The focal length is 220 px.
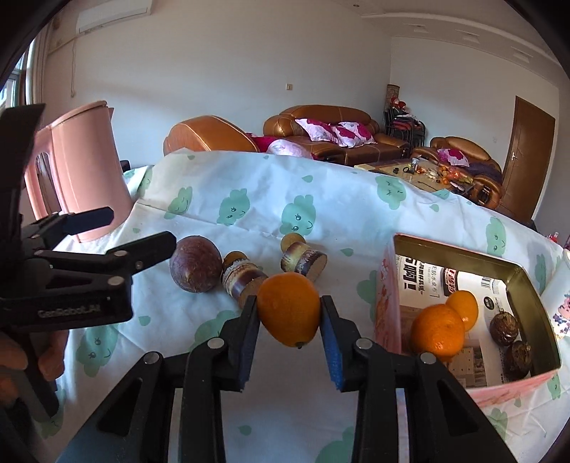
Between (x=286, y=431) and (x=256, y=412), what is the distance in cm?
2.3

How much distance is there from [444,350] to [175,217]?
1.138ft

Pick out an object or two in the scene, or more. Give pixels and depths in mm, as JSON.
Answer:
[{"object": "pink tin box", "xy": [388, 303], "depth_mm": 142}, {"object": "purple passion fruit", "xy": [195, 264], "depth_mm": 166}]

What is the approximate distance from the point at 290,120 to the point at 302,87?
27.44 inches

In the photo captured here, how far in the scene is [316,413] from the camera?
110 millimetres

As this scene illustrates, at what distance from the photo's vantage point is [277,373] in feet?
0.441

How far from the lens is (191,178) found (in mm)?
313

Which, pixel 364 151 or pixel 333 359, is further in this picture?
pixel 364 151

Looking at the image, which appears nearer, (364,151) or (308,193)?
(308,193)

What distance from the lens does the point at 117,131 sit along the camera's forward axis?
1401 millimetres

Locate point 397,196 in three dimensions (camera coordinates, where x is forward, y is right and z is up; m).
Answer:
(0.247, 0.138, 0.062)

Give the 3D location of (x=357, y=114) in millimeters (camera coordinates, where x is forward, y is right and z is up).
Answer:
(2812, 1075, 2015)

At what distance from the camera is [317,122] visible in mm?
2185

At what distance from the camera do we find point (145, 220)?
278 millimetres

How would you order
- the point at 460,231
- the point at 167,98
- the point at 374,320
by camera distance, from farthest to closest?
the point at 167,98 → the point at 460,231 → the point at 374,320

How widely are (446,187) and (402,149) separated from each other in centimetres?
178.0

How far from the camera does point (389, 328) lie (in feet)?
0.412

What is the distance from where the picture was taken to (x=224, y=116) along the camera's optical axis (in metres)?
2.043
